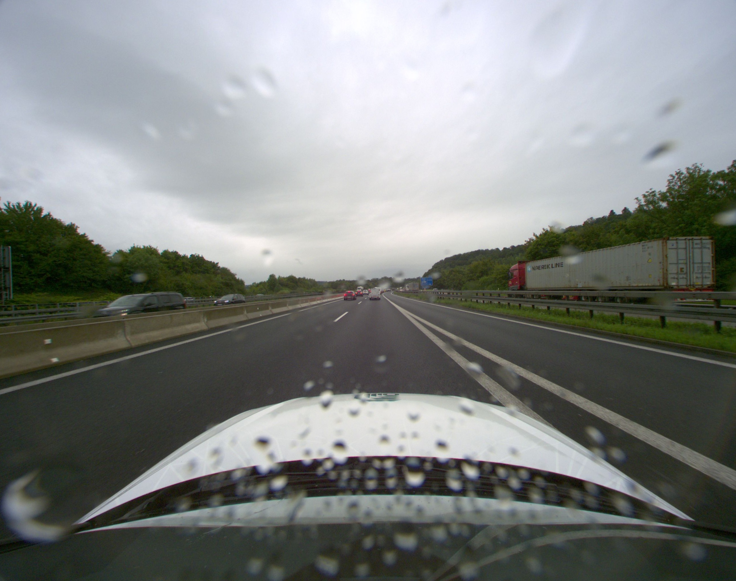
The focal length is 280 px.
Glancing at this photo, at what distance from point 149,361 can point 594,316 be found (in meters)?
15.7

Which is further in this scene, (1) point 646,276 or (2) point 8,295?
(2) point 8,295

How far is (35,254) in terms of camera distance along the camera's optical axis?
1403 inches

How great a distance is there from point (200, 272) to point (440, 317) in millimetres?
84127

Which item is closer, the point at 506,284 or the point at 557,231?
the point at 557,231

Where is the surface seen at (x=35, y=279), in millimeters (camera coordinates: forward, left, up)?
(36453, 44749, 1250)

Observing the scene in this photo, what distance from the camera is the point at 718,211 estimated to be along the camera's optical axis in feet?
115

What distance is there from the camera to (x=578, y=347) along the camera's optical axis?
7.03m

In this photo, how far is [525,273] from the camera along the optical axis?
1040 inches

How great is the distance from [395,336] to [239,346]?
4.70 m

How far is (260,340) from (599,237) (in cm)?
3858

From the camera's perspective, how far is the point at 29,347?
5621mm

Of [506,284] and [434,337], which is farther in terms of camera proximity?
[506,284]

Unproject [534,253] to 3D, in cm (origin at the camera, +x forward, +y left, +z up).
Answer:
(4001, -2343, 507)

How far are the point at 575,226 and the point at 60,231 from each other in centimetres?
7327

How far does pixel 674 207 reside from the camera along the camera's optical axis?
3506cm

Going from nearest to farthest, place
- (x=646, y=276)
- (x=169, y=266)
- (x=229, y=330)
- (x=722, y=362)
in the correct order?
(x=722, y=362) → (x=229, y=330) → (x=646, y=276) → (x=169, y=266)

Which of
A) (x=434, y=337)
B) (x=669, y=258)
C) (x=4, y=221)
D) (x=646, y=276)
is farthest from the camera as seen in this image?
(x=4, y=221)

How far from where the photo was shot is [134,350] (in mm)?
7432

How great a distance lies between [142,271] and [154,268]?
3.81 metres

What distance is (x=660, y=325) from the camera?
28.1 feet

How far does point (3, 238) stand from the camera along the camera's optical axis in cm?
3472

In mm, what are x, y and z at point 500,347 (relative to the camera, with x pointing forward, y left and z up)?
(7018, -3239, -1478)
